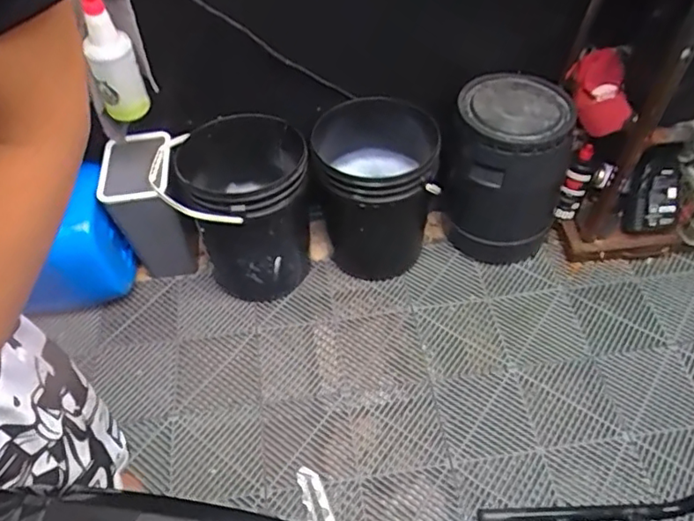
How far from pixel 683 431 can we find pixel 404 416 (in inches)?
24.06

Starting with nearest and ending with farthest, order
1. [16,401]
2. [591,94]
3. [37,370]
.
[16,401] → [37,370] → [591,94]

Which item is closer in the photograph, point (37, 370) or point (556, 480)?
point (37, 370)

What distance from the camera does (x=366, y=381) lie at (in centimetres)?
140.0

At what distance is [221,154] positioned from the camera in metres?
1.444

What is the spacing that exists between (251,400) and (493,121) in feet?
2.801

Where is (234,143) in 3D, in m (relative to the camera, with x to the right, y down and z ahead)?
(-0.275, -0.286, 1.437)

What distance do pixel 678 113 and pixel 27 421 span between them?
133.4cm

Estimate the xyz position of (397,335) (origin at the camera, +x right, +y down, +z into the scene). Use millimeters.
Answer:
(128, 190, 1480)

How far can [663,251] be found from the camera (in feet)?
5.061

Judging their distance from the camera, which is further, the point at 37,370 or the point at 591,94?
the point at 591,94

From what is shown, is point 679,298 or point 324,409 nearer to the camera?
point 324,409

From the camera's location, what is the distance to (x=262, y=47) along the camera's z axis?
1.226 metres

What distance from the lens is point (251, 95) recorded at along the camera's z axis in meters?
1.347

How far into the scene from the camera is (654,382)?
137.7 cm

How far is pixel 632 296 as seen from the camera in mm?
1506

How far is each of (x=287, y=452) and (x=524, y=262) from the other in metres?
0.787

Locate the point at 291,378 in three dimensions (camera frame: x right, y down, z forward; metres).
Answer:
(-0.132, 0.283, 1.403)

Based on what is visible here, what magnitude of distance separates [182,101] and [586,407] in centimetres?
116.0

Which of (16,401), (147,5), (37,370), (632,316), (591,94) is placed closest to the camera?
(16,401)

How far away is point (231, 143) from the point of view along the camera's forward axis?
4.704 feet

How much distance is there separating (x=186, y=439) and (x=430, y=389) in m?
0.568

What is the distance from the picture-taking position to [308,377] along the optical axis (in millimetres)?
1408
